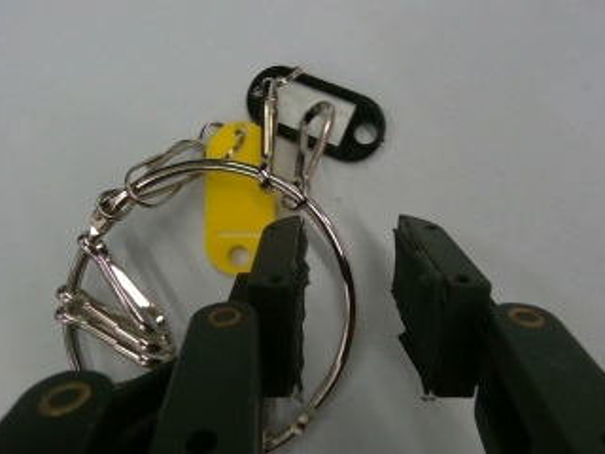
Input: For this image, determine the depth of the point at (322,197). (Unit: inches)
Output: 5.2
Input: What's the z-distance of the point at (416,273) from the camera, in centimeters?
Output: 8.3
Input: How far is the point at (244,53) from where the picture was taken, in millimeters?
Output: 146
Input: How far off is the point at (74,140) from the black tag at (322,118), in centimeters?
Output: 9.0
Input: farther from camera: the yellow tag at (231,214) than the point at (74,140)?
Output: nope
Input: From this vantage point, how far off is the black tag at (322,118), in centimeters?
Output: 13.3
